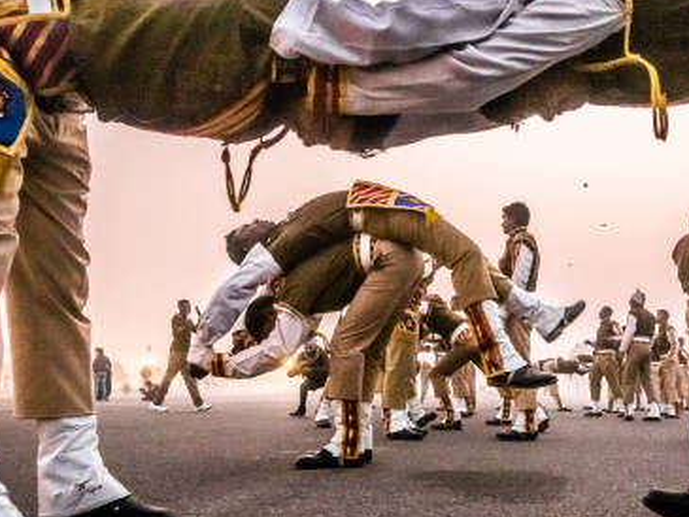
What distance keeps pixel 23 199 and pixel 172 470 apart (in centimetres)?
222

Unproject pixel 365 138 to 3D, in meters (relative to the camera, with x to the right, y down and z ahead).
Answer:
(0.06, -0.32, 1.95)

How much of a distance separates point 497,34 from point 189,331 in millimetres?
13335

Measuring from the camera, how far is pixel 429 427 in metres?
8.72

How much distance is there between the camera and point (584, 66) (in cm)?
177

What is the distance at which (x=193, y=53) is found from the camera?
183 centimetres

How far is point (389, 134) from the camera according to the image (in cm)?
195

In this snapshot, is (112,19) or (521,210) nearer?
(112,19)

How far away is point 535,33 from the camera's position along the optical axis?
5.44ft

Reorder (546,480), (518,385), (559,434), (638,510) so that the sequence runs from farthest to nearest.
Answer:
(559,434), (518,385), (546,480), (638,510)

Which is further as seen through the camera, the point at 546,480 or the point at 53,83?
the point at 546,480

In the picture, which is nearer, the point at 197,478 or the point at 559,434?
the point at 197,478

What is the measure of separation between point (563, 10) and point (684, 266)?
663 cm

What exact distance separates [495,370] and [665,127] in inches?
106

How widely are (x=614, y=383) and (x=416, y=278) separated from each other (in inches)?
410

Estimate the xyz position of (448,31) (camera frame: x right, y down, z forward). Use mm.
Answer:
(248, -538, 1707)

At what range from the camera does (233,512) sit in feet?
8.36

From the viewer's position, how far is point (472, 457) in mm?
4684

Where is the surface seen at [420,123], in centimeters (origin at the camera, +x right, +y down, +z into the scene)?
(20, -36, 193)

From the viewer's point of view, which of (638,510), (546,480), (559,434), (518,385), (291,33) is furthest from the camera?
(559,434)

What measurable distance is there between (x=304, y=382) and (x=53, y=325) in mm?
9097

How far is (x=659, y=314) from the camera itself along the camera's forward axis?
1468 centimetres

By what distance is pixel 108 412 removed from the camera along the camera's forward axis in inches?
505
